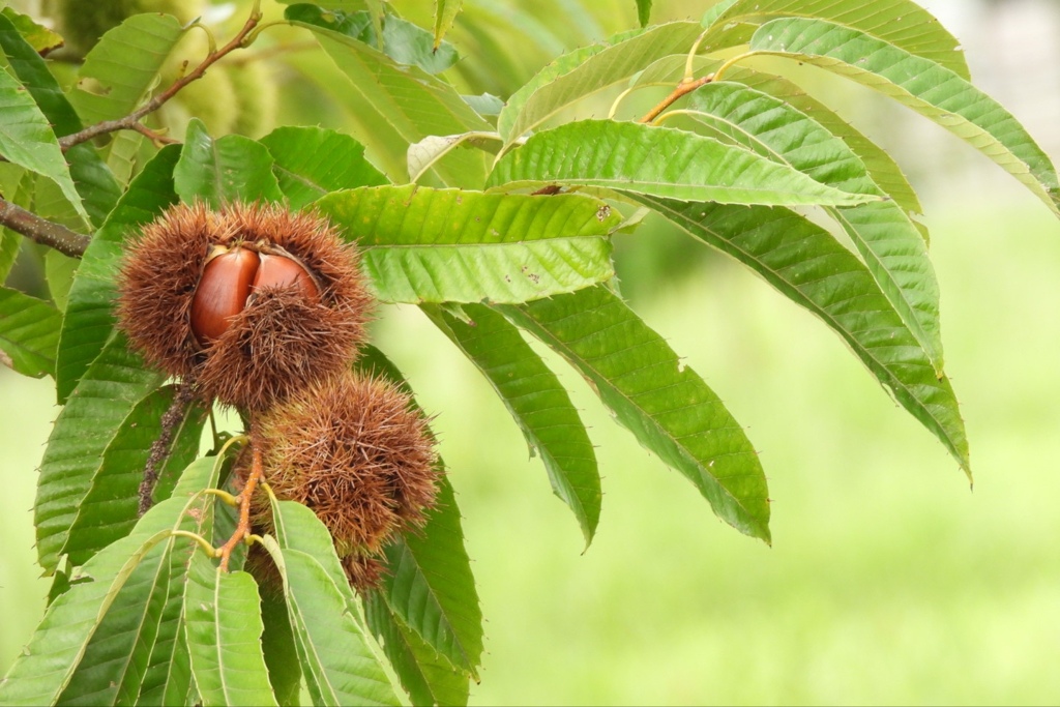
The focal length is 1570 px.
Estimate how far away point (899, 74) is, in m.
0.514
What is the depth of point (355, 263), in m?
0.514
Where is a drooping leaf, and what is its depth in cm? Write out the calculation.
Location: (658, 168)
Endpoints: (509, 151), (878, 200)
Apparent size = √((878 - 509)² + (200 - 151)²) = 372 px
Actual size ≈ 11.2 cm
Distance from the camera = focal length × actual size / apparent size = 1570 × 11.2 / 372 = 47.3 cm
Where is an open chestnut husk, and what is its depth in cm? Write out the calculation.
Location: (243, 299)
Endpoints: (120, 284), (365, 316)
Apparent size = √((365 - 120)² + (316 - 284)²) = 247 px
Actual size ≈ 8.0 cm
Distance from the camera = focal length × actual size / apparent size = 1570 × 8.0 / 247 = 50.9 cm
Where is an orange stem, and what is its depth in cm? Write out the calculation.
Location: (243, 506)
Endpoints: (225, 571), (253, 437)
Apparent size = √((253 - 225)² + (571 - 437)²) = 137 px
Actual size ≈ 4.0 cm
Distance from the camera = focal length × actual size / apparent size = 1570 × 4.0 / 137 = 45.8 cm
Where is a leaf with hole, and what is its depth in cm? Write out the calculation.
Location: (473, 243)
Endpoints: (318, 209), (609, 249)
Apparent size = √((609 - 318)² + (249 - 209)²) = 294 px
Actual size ≈ 9.3 cm
Distance from the camera = focal length × actual size / apparent size = 1570 × 9.3 / 294 = 49.7 cm
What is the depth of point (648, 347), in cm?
54.5
